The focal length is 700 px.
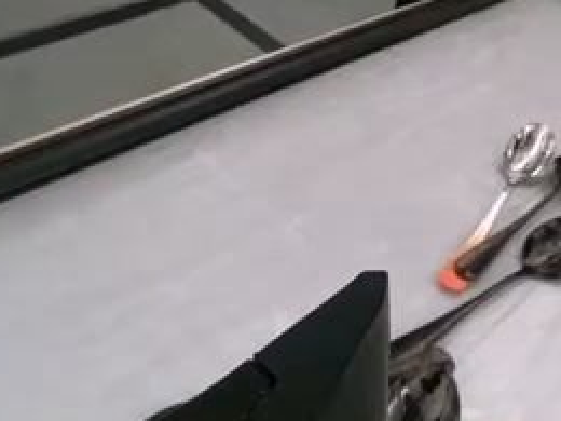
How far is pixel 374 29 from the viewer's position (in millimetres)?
583

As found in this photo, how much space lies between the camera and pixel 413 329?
385 mm

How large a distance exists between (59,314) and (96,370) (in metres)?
0.039

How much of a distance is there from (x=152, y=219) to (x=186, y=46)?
1.699 meters

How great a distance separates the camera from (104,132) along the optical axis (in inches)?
18.11

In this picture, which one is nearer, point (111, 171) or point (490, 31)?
point (111, 171)

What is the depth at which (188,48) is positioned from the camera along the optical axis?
205.4 centimetres

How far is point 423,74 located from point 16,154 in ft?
0.989

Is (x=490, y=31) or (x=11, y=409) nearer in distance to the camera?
(x=11, y=409)

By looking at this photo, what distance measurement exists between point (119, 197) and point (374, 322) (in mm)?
367

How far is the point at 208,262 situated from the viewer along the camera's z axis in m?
0.409

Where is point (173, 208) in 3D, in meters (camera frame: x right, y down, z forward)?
(-0.060, -0.002, 0.436)

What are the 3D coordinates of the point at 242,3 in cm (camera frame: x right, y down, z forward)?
(-11.2, -65.5, 225.6)

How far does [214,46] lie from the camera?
2.067 meters

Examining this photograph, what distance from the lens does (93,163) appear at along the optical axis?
17.98 inches

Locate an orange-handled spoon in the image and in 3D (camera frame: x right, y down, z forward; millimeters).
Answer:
(503, 193), at (155, -12, 468)

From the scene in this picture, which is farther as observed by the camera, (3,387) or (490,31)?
(490,31)

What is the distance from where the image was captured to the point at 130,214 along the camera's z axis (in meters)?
0.430
